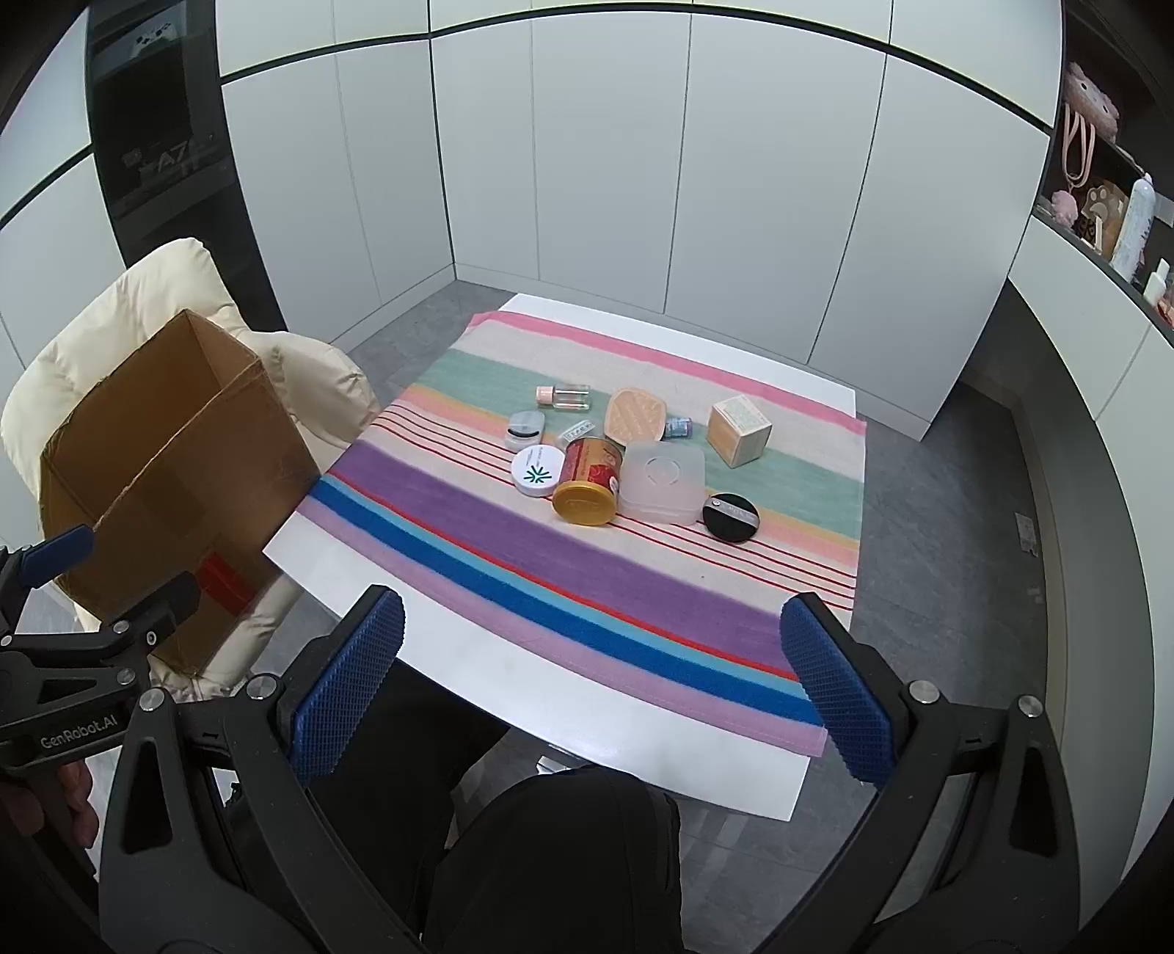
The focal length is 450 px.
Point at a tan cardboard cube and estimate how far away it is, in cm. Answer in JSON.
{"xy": [739, 429], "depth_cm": 42.4}
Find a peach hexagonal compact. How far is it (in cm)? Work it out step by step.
Position in the image: (635, 414)
Edges: (605, 412), (665, 422)
Size in pixels = √((665 - 605)² + (422 - 412)²) = 61 px
Actual size ≈ 6.3 cm
Distance from the camera = focal length · actual size / size in pixels = 450 · 6.3 / 61 = 46.5 cm
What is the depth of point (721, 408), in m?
0.445
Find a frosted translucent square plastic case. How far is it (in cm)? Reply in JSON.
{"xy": [662, 479], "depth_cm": 41.6}
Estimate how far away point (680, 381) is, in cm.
54.8
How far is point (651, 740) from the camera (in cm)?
28.7
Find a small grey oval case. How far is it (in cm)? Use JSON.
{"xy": [525, 428], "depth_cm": 47.2}
